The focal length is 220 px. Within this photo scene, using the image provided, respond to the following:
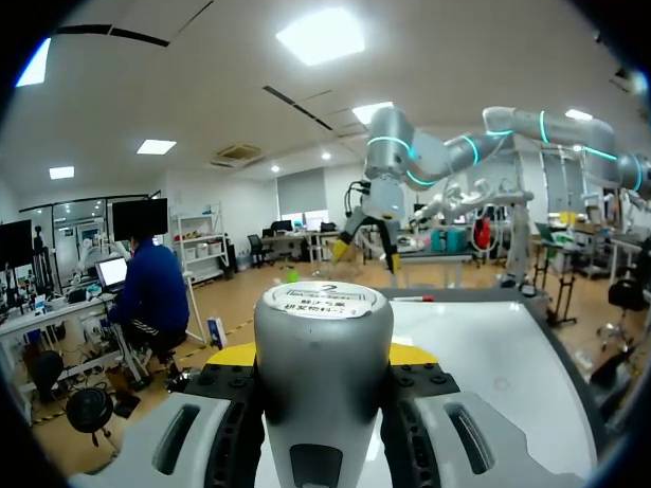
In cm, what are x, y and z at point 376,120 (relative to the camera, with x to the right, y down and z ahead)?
(12.0, -29.5, 46.6)

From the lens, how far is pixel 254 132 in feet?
10.52

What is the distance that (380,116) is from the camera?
0.46 metres

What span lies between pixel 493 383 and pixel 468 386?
0.172 feet

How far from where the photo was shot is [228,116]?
2500mm

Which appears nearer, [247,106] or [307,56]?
[307,56]

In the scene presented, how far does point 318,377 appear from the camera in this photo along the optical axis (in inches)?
2.51

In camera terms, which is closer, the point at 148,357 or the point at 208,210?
the point at 148,357

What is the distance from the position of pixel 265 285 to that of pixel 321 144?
290.2 cm

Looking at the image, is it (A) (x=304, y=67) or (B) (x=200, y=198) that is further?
(B) (x=200, y=198)

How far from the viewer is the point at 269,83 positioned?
194.8 centimetres

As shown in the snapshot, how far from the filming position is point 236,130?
9.785 ft

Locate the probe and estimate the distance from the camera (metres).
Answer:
(323, 411), 0.066 metres

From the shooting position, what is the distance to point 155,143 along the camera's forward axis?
249.2 cm

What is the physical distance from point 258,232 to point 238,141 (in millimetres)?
2841

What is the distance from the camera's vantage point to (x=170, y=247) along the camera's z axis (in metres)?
3.93

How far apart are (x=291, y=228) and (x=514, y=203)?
201.26 inches

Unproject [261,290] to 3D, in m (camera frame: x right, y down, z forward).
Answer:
(-1.060, 0.775, 3.586)
